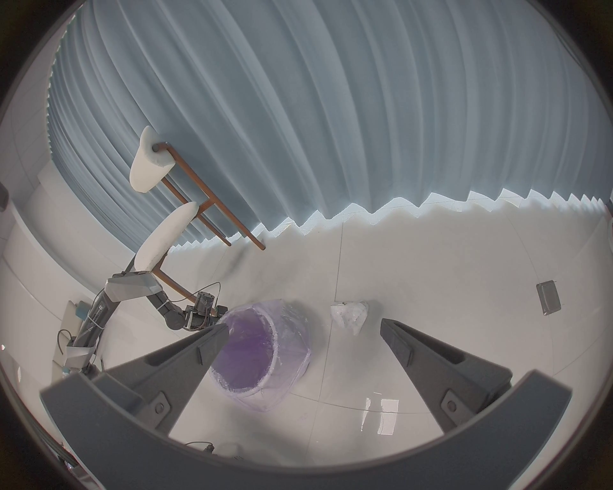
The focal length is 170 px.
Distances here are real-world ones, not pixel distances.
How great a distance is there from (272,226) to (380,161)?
0.66m

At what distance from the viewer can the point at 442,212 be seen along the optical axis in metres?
0.57

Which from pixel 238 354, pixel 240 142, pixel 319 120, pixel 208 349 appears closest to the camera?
pixel 208 349

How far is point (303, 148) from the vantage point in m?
0.54

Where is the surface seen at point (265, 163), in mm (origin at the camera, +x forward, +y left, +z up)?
(608, 163, 329)

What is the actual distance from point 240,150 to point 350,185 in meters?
0.52

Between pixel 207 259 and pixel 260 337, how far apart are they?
882 mm

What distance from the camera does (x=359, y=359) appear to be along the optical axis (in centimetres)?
41.8

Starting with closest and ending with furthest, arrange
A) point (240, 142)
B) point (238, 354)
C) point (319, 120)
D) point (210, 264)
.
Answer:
point (238, 354), point (319, 120), point (240, 142), point (210, 264)

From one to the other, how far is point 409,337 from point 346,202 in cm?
77.4

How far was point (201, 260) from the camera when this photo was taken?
3.702ft

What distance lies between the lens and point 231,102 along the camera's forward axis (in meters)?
0.43

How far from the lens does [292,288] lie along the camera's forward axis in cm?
67.6

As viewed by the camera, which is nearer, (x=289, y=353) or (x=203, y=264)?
(x=289, y=353)

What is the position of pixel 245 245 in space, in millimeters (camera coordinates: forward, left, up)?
(1009, 387, -1)

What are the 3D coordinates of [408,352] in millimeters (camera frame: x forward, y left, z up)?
(65, -51, -53)

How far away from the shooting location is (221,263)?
0.99 meters

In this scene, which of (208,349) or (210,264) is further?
(210,264)

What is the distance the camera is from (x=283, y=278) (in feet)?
2.38

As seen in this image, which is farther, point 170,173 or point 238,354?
point 170,173

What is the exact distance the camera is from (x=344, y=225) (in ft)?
2.55

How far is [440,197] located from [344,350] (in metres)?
0.75

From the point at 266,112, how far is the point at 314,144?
223 millimetres
